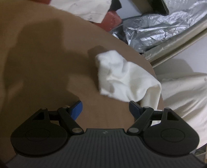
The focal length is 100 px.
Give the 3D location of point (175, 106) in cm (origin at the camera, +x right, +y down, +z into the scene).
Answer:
(58.0, 18.9, 61.8)

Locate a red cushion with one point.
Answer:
(111, 20)

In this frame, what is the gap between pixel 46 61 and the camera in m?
0.12

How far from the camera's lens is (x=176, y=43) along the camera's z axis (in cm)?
68.0

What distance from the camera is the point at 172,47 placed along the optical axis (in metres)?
0.73

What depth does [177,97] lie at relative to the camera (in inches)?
24.91

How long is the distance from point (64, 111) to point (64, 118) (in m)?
0.01

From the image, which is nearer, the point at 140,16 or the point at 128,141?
the point at 128,141

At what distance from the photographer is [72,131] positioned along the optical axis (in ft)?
0.20

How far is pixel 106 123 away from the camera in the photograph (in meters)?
0.17

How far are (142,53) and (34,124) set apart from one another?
3.203ft

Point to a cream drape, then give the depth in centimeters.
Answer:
[187,97], 56.7 centimeters

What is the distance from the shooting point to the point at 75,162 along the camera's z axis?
3.6cm

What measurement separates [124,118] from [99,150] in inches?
6.89

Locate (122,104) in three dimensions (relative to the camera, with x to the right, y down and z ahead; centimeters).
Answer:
(4.0, 5.0, 21.8)

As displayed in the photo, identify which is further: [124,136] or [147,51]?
[147,51]

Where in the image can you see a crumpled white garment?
(123, 79)

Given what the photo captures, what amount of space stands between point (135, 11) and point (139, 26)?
0.424ft

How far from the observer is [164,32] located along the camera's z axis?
0.64 meters

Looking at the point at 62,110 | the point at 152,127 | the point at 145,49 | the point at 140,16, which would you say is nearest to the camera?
the point at 152,127
